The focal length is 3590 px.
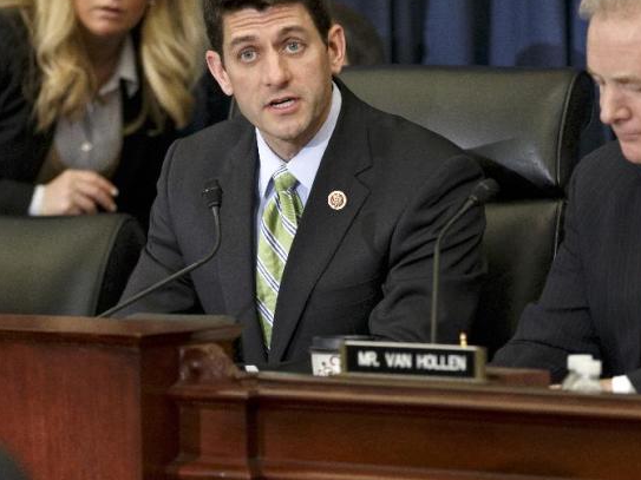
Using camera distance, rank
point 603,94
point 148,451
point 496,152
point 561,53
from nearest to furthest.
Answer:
point 148,451, point 603,94, point 496,152, point 561,53

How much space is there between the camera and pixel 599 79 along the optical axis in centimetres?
590

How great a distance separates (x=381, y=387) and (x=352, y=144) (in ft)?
7.67

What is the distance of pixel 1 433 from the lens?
14.3ft

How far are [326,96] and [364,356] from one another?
7.39ft

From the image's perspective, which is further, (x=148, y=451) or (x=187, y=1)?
(x=187, y=1)

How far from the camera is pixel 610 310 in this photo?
232 inches

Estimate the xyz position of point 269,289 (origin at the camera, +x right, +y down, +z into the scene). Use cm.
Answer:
(-9, 9, 639)

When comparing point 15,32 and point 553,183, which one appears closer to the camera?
point 553,183

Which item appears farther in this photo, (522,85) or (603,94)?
(522,85)

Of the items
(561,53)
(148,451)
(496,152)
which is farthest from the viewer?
(561,53)

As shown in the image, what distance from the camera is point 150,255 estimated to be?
6.73 metres

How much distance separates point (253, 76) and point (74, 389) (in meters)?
2.29

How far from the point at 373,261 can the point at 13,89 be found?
266cm

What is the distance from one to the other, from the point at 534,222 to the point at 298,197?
0.59 meters

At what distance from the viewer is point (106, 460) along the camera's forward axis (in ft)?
13.9

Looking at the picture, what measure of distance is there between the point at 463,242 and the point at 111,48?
272cm

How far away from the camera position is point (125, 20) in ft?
28.8

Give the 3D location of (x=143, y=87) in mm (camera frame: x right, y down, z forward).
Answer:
(-445, -383, 9011)

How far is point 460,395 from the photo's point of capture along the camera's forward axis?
4.11 m

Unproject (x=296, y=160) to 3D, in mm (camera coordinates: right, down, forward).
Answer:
(-43, -144, 6511)

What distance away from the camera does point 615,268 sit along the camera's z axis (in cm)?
591

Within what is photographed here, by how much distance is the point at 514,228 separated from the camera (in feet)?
22.7
